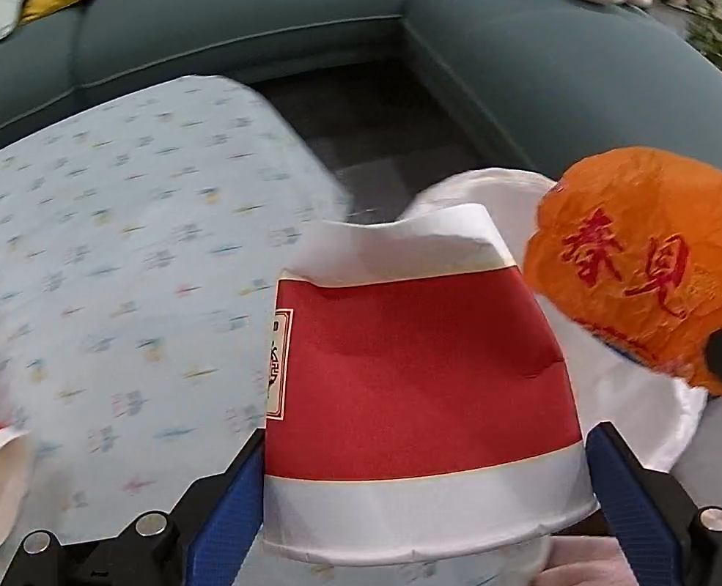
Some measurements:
[request] How far off is point (413, 102) from whoever took this picture? No need to be exact.
[reply] Roughly 116 cm.
[request] What distance separates point (664, 327) from the camera? No need to be exact.
[reply] Depth: 15 cm.
[request] Distance of the orange wrapper at (663, 263) relative to the light blue tablecloth at (135, 270)? No need to be exact.
[reply] Roughly 33 cm.
[request] camera to the orange wrapper at (663, 263) distance pls
No need to be exact.
[reply] The depth is 15 cm.
[request] Give an estimate of the distance between point (132, 61) and point (561, 154). No need to be exact.
[reply] Estimated: 76 cm.
[request] I'd like the distance from the camera to the light blue tablecloth at (135, 270). No need to be exact.
[reply] 31 cm from the camera.
[request] I'm checking: point (564, 78) further than 100 cm from the camera? (yes/no)
[reply] no
[request] What distance is point (561, 154) from the camera at? No need to be exact.
[reply] I'd estimate 57 cm.
